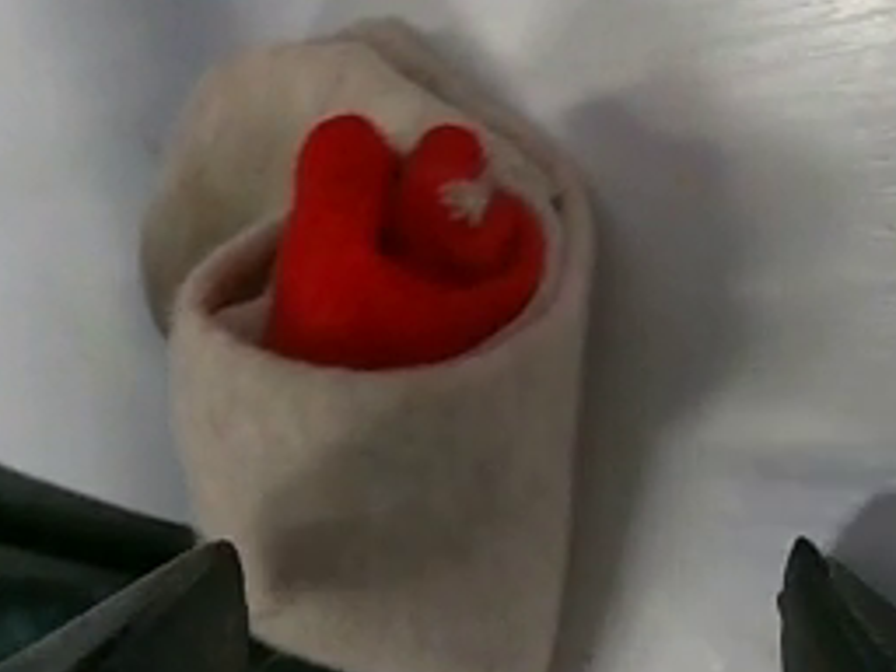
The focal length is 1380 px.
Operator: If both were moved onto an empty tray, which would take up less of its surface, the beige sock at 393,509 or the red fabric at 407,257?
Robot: The red fabric.
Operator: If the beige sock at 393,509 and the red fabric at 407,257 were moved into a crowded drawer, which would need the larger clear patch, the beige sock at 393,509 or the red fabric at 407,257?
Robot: The beige sock.
